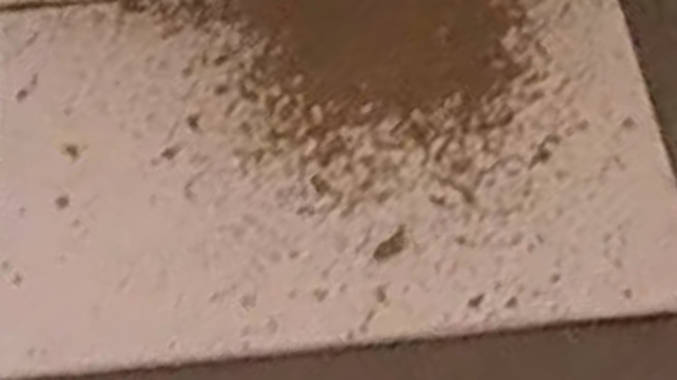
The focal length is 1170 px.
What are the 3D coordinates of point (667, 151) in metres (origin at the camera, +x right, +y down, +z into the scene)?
(0.162, -0.019, 0.596)

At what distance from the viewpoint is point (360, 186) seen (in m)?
0.576

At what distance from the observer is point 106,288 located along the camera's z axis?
21.37 inches

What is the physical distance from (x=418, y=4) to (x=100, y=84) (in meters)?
0.173

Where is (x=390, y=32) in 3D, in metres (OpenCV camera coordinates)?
(0.027, -0.083, 0.614)

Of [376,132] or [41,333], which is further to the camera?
[376,132]

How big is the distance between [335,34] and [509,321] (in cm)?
17.4

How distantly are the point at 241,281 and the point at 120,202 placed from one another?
0.237 feet

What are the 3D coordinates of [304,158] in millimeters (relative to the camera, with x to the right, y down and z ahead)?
(-17, -16, 582)

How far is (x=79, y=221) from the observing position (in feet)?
1.828

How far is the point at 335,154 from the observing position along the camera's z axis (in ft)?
1.913

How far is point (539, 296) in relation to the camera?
1.821ft

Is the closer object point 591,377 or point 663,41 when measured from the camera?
point 591,377

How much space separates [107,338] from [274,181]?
4.42 inches

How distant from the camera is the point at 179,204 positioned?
0.567 metres

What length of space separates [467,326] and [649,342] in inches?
3.30

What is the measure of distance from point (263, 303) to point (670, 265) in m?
0.192

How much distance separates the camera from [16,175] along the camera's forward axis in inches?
22.31

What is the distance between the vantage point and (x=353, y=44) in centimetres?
61.0

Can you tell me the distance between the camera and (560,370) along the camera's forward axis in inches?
21.45

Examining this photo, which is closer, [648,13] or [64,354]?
[64,354]
